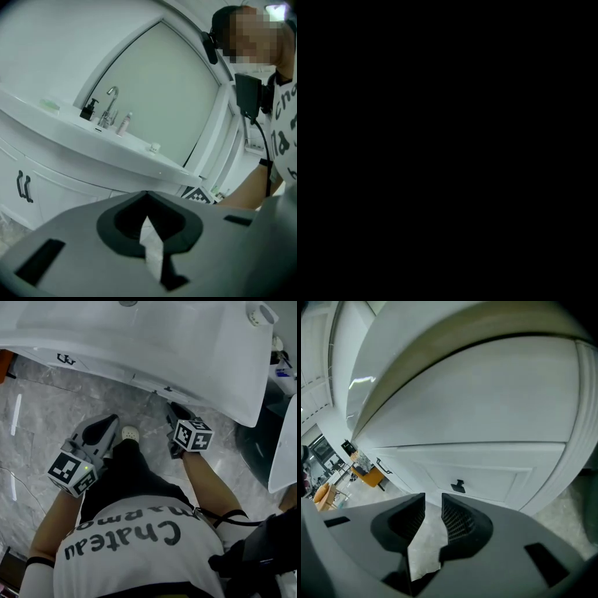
The camera is separated from point (435, 445) by 13.4 cm.
From the lens, point (365, 491) is about 100.2 cm away.
The range from the camera to the white cabinet near (493, 412) is 7.2 cm.
Seen from the camera, point (452, 508) lies at a depth of 8.4 cm.
Of point (360, 411) and point (377, 423), the more remote from the camera is point (377, 423).
